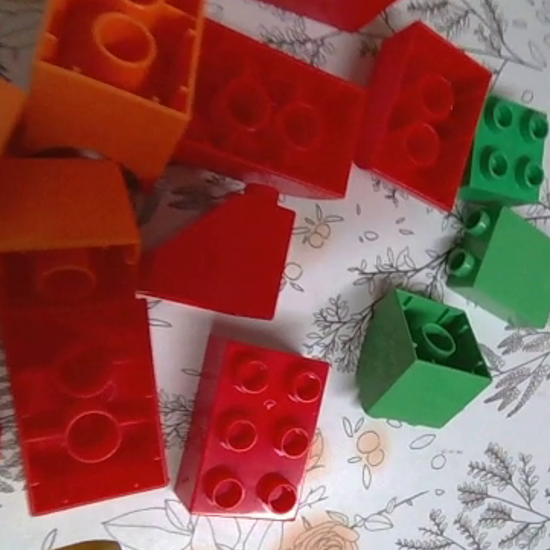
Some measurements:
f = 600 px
Q: is the red brick seen at (252,427) over 8 cm wide
(yes/no)
A: no
